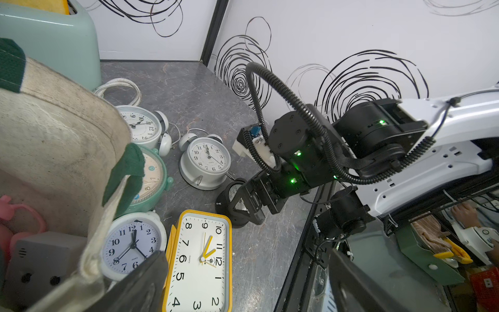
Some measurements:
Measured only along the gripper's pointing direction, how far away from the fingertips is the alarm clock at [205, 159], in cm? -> ~29.1 cm
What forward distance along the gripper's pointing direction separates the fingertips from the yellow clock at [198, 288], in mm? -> ~85 mm
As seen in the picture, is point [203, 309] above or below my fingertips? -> below
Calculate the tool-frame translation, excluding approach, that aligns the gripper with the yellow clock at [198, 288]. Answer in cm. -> 7.3 cm to the left / 19.0 cm down
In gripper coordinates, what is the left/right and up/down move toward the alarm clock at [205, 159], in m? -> 0.097 m to the left / 0.095 m down
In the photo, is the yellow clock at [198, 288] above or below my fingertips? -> below
